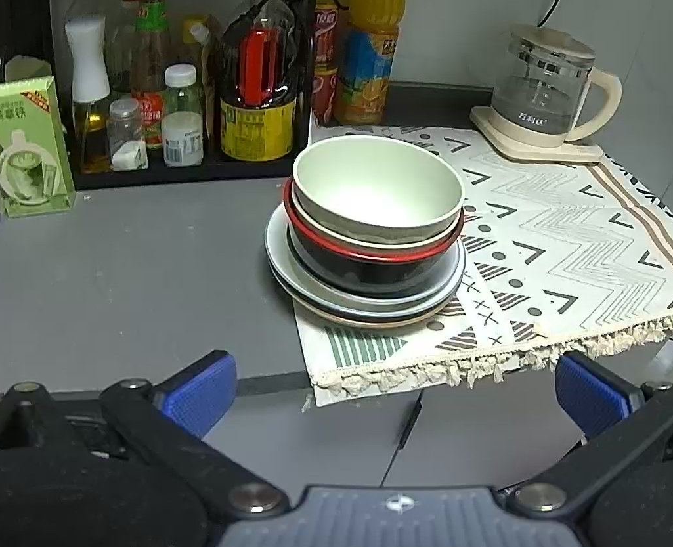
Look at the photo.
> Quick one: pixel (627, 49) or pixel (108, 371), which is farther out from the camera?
pixel (627, 49)
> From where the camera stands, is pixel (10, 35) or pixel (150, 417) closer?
pixel (150, 417)
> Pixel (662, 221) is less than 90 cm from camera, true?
yes
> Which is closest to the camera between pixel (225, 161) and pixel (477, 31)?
pixel (225, 161)
